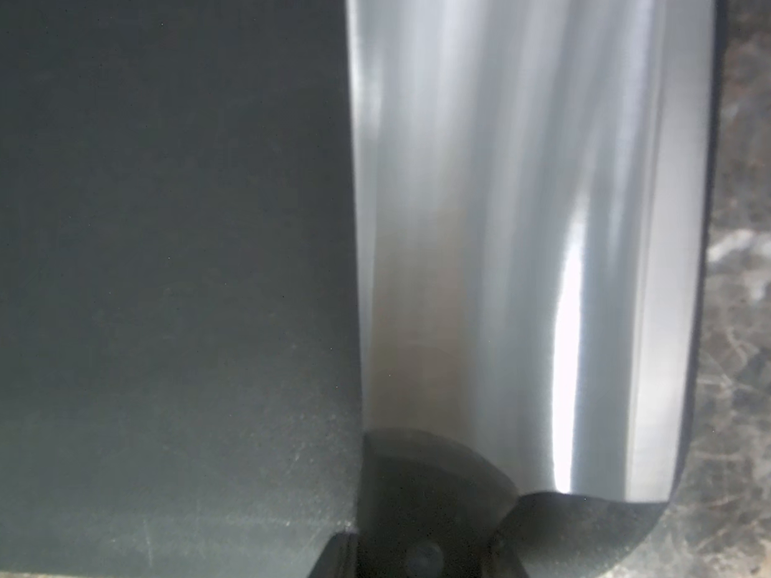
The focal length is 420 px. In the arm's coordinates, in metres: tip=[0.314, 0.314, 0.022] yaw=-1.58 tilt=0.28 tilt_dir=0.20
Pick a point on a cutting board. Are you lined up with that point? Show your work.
Cutting board: pixel (79, 254)
Spot straight below the gripper: (413, 547)
Error right in the image ~ -0.074 m
Error up in the image ~ 0.061 m
Image right, in the arm's axes = (cos(yaw), sin(yaw)) = (cos(-1.58), sin(-1.58)) = (-0.009, -1.000)
Image up, in the arm's axes = (-sin(yaw), cos(yaw)) = (1.000, -0.009)
Move = error right * image right + error up * image up = -0.074 * (-0.009, -1.000) + 0.061 * (1.000, -0.009) = (0.062, 0.073) m
Target = tip + move = (0.314, 0.314) + (0.062, 0.073) = (0.376, 0.387) m
Distance to move = sqrt(0.062**2 + 0.073**2) = 0.096 m
Lined up (within 0.02 m)? 0.096 >= 0.02, so no
